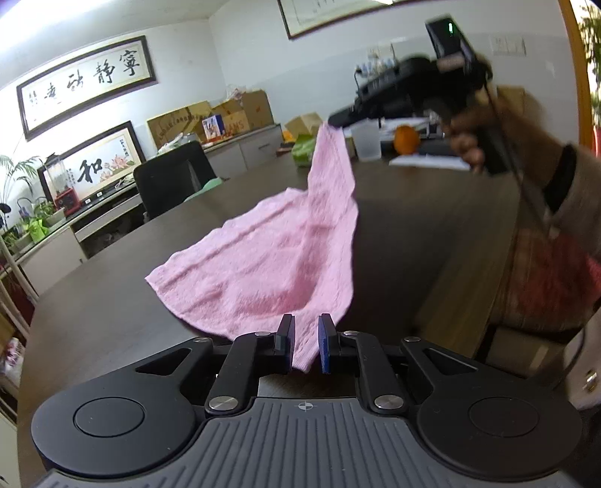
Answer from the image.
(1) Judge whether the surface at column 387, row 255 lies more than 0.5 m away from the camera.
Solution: no
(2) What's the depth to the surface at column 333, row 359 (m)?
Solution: That's 0.09 m.
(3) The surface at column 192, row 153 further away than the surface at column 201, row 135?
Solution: no
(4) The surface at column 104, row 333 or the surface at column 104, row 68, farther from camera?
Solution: The surface at column 104, row 68 is the farther one.
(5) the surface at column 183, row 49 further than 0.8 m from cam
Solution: yes
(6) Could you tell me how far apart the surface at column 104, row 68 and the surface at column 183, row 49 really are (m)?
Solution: Straight line: 0.73 m.
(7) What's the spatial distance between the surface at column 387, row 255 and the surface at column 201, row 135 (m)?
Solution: Just about 2.29 m.
